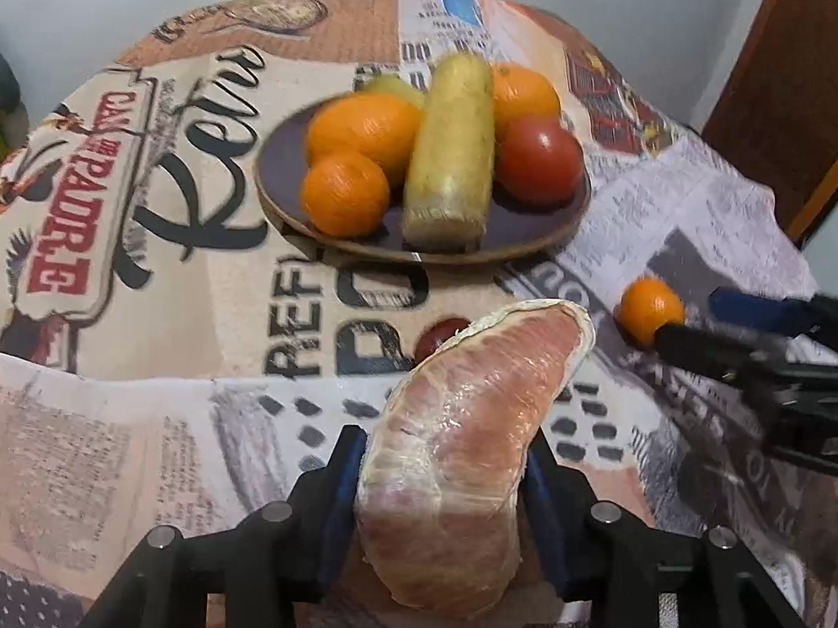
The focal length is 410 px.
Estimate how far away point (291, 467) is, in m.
0.124
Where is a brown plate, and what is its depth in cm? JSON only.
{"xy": [517, 232], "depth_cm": 18.7}
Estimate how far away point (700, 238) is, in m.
0.239
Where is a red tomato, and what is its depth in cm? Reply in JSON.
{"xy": [540, 157], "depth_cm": 18.6}
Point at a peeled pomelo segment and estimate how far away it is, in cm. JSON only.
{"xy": [441, 476], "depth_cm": 9.3}
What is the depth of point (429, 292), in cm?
17.9
